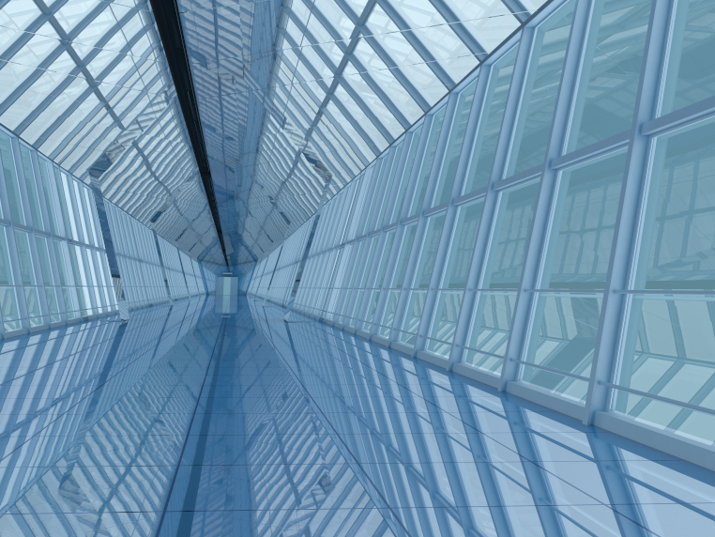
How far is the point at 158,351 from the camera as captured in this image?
511 inches

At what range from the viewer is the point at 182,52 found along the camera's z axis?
934cm

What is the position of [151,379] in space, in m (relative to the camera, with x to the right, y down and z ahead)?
(-2.21, 1.13, 9.13)

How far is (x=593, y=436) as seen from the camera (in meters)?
6.11

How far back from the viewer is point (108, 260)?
24093 millimetres

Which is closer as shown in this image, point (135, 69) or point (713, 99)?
point (713, 99)

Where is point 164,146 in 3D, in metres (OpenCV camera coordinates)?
(-3.97, -2.40, 16.27)

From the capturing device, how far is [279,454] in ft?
17.3

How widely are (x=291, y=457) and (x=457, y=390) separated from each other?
3.69 meters

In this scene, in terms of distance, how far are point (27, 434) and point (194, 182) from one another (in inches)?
639

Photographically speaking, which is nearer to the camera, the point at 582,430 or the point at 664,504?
the point at 664,504

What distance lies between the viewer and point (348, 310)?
67.1ft

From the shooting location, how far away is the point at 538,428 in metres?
6.38

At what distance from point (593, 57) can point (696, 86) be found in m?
6.52

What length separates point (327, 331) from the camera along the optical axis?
19285mm

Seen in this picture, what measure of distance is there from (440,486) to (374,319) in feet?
39.2

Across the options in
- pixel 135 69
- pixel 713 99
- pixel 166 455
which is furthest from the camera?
pixel 135 69

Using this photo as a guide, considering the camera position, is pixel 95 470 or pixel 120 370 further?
pixel 120 370

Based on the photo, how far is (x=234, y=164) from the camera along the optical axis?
18.7m

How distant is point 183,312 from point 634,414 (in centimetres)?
1736

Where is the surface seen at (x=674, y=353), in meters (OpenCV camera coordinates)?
(12.47, 3.03, 34.70)

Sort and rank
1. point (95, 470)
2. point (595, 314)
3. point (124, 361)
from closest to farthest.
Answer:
1. point (95, 470)
2. point (124, 361)
3. point (595, 314)

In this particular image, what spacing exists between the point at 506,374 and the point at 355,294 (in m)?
12.0
